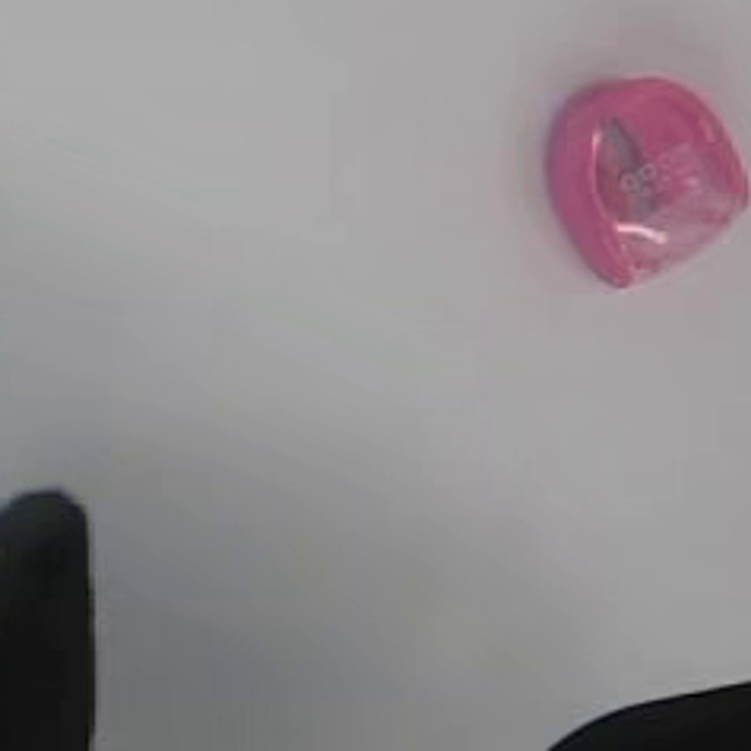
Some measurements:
Operator: Exceeds 9.6cm in width: the pink pencil sharpener @ (648,182)? Yes or no?
Robot: no
Operator: Find the depth of the pink pencil sharpener @ (648,182). Use centimetres.
Robot: approximately 31.8cm
